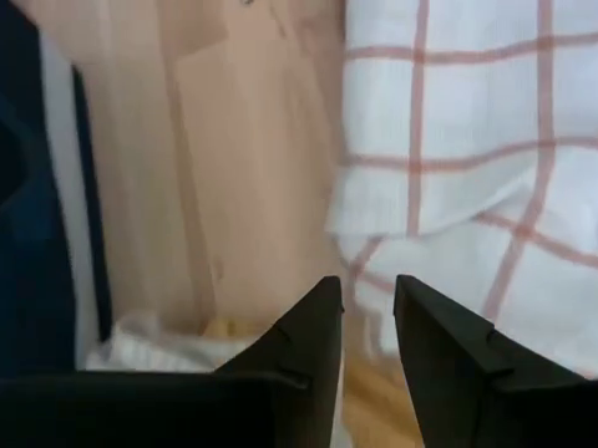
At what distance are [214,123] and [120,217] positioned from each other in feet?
0.307

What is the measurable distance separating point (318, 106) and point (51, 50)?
0.178 meters

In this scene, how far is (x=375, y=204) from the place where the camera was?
208 mm

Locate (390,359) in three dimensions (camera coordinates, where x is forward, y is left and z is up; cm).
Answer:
(22.4, -5.2, -7.6)

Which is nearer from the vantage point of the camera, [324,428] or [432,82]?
[324,428]

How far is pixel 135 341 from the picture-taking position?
20.9 centimetres

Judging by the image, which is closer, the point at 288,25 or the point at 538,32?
the point at 538,32

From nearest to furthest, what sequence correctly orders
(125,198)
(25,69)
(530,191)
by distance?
(530,191)
(25,69)
(125,198)

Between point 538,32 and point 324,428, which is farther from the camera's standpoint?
point 538,32

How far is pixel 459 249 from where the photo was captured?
19.7 centimetres

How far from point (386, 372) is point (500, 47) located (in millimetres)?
185

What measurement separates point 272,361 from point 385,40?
197mm

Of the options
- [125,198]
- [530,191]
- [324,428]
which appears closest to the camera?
[324,428]

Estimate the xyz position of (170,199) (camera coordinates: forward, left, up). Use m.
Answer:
(0.278, 0.087, 0.016)

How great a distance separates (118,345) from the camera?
0.210 m

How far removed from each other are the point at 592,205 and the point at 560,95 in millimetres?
56

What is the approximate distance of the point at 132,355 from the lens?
0.208 m

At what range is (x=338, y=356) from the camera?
0.290 feet

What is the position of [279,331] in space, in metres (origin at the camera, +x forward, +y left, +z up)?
(0.073, 0.003, -0.019)

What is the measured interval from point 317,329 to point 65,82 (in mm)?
286

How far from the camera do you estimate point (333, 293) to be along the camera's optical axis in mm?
91

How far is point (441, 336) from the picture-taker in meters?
0.068

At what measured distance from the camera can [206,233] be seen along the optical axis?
0.267 meters
